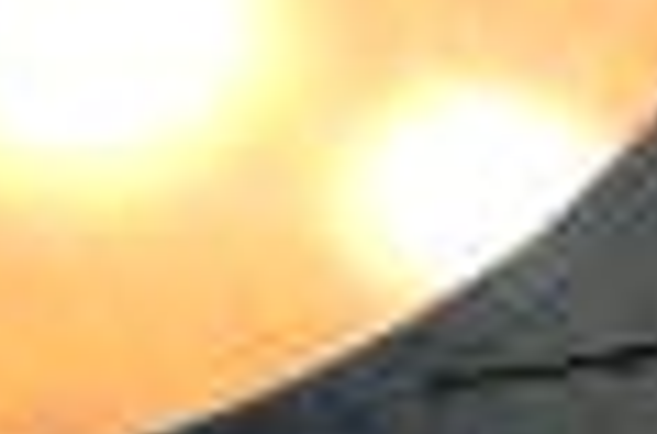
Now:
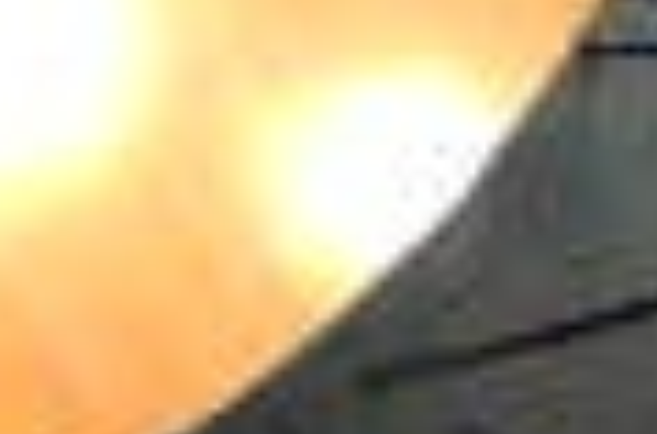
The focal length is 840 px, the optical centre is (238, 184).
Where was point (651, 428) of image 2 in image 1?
out of view
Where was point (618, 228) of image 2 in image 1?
out of view
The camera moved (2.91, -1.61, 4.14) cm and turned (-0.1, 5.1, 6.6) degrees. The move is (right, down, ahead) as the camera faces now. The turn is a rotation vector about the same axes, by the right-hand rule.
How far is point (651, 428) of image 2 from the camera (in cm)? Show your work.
In image 1: out of view, so can't triangulate
Estimated depth ~ 130.6 cm
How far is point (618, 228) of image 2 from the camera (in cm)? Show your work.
In image 1: out of view, so can't triangulate
Estimated depth ~ 125.7 cm
